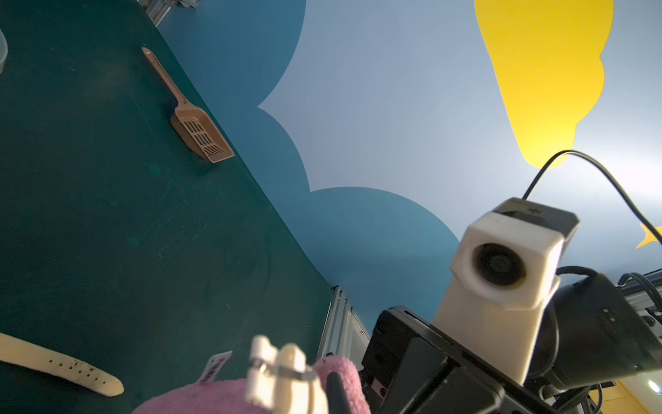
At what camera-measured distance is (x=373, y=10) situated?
0.50 meters

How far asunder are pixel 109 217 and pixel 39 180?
0.196ft

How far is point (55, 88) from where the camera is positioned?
0.942 feet

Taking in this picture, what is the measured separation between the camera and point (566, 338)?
167mm

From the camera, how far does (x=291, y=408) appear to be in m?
0.06

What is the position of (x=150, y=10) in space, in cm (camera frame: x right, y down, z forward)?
(-35.0, -35.2, 51.7)

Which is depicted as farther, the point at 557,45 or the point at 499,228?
the point at 557,45

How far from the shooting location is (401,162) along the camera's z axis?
574 mm

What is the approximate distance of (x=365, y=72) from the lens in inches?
21.08

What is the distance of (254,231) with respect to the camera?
479mm

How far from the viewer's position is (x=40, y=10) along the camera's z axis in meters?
0.32

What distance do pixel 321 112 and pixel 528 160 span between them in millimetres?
430

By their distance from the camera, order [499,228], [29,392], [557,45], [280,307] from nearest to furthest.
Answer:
[499,228] → [29,392] → [280,307] → [557,45]

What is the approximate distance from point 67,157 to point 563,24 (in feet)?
2.38

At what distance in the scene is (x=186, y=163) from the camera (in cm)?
40.8

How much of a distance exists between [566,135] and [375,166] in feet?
1.16

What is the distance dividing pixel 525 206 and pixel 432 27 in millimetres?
481

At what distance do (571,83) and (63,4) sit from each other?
0.79 meters

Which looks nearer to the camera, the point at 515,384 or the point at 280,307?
the point at 515,384

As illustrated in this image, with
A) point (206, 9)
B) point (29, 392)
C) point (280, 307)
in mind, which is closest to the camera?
point (29, 392)

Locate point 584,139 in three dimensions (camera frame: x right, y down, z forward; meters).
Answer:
(0.471, -0.115, 0.511)

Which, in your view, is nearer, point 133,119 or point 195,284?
point 195,284

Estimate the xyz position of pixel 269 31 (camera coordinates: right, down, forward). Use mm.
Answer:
(-125, -323, 539)
